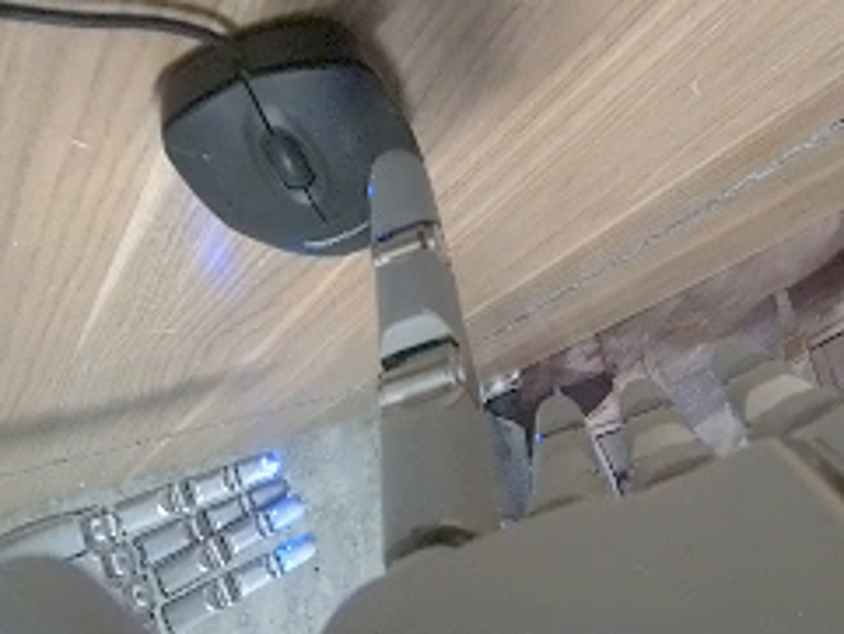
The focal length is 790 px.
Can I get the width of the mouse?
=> 57 mm
